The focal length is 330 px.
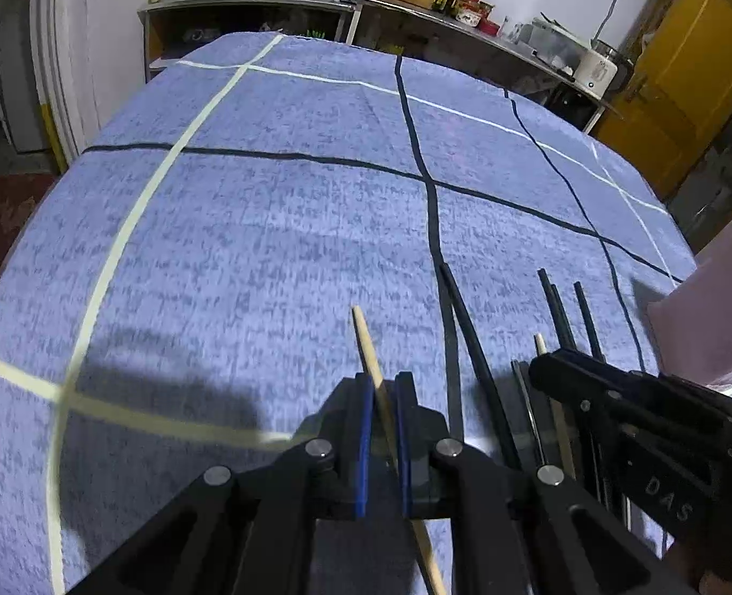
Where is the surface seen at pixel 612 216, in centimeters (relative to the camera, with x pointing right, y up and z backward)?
(26.4, 8.8, -27.5)

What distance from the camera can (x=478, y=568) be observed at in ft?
0.136

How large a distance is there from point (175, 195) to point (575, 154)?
44.4cm

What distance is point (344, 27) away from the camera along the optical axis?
0.771 metres

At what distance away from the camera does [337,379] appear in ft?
0.405

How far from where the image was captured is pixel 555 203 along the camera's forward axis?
9.43 inches

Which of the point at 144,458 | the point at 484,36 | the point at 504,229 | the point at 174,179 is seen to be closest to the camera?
the point at 144,458

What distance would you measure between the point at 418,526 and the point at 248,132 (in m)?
0.234

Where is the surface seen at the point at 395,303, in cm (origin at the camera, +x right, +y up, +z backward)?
(1.3, -0.3, -14.8)

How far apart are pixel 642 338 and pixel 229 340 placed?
0.273m

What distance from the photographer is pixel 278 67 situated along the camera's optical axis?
26.2 centimetres

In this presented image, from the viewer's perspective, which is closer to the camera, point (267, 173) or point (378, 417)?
point (378, 417)

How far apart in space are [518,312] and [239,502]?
157 millimetres

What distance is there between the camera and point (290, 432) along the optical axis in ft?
0.354

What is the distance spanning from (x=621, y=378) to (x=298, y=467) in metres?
0.141

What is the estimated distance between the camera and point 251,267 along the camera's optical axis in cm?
13.8

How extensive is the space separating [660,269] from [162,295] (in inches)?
17.23

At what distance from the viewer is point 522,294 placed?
0.173 m

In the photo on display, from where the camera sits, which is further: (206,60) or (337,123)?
(206,60)

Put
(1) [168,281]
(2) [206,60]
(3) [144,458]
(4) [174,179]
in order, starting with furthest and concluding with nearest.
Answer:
(2) [206,60]
(4) [174,179]
(1) [168,281]
(3) [144,458]

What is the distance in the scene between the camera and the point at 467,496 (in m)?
0.060

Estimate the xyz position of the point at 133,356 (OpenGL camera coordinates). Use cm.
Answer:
(-9.1, -2.3, -10.4)
